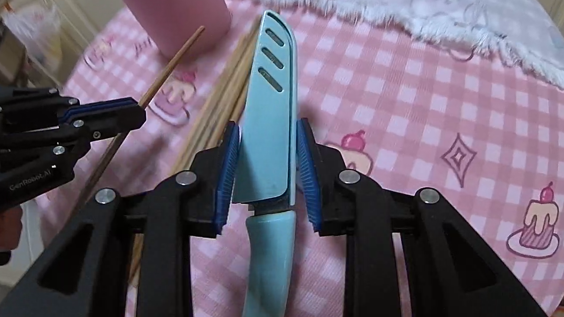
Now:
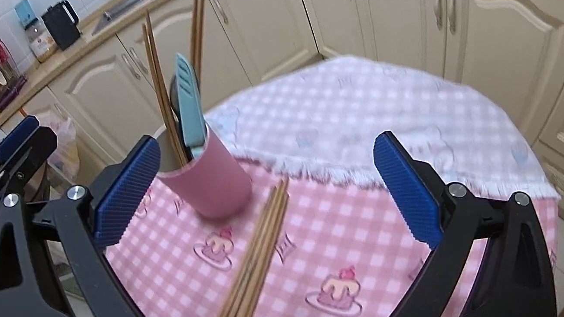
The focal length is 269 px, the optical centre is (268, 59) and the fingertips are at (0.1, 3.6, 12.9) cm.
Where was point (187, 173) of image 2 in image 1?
out of view
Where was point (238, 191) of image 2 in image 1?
[213, 16]
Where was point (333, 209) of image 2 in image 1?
[337, 48]
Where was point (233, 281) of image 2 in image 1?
[187, 141]
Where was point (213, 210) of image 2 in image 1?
[177, 42]
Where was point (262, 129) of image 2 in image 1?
out of view
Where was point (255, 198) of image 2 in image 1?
[234, 33]
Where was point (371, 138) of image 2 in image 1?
out of view
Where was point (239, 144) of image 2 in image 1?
out of view
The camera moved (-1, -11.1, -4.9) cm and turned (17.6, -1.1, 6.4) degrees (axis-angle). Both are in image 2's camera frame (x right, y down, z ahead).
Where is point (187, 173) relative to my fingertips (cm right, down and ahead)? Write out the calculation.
Same point in image 1: out of view, so can't triangulate
Estimated depth ≈ 22.4 cm
Right of the camera ≈ -7.5 cm
Down from the camera ≈ 10.5 cm
Offset = (right, down, depth) - fingertips = (-7.5, 10.5, 22.4) - (0.1, 3.6, 12.9) = (-7.6, 6.9, 9.5) cm
Is that point where the fingertips would close? no
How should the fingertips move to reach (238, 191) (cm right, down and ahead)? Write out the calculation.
Same point in image 1: (213, 16)
Lens distortion: too large to triangulate
Estimated depth ≈ 27.7 cm
Right of the camera ≈ -3.3 cm
Down from the camera ≈ 15.0 cm
Offset = (right, down, depth) - fingertips = (-3.3, 15.0, 27.7) - (0.1, 3.6, 12.9) = (-3.4, 11.4, 14.8) cm
Is that point where the fingertips would close? no
